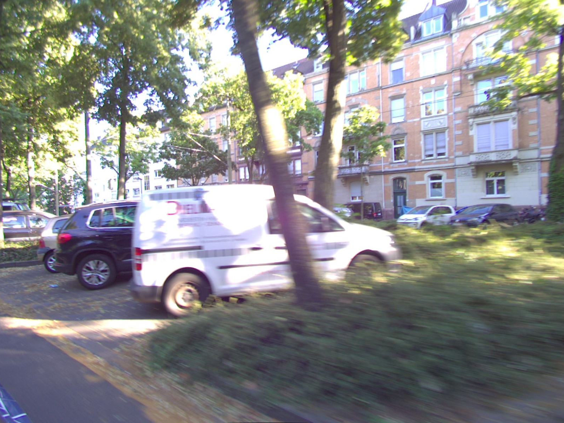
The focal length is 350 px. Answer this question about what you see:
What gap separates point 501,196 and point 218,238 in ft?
103

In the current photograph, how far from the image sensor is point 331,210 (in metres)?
5.40

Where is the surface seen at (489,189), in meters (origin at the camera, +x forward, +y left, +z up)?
(30.80, -17.72, 1.85)

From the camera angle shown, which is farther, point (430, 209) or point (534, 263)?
point (430, 209)

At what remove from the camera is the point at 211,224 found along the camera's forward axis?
479 cm

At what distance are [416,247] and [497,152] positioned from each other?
27.0m

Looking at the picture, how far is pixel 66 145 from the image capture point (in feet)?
87.6

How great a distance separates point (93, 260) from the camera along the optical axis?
6594mm

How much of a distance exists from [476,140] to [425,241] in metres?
27.0

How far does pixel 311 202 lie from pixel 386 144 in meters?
17.4

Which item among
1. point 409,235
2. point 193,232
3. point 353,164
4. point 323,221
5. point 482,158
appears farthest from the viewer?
point 353,164

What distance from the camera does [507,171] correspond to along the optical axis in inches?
1159

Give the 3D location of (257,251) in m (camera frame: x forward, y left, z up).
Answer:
(4.88, 0.35, -0.54)

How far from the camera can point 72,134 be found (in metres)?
27.4

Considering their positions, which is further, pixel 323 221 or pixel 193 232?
pixel 323 221

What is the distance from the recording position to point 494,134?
95.8ft

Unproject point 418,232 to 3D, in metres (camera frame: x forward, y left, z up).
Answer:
(7.99, -3.05, -0.46)

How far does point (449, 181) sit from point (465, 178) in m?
1.30

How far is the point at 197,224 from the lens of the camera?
4755 mm

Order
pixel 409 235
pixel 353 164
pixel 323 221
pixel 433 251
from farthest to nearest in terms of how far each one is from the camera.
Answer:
pixel 353 164
pixel 409 235
pixel 433 251
pixel 323 221

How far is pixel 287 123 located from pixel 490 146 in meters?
31.3

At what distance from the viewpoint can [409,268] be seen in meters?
6.19

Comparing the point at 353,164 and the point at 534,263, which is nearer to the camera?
the point at 534,263
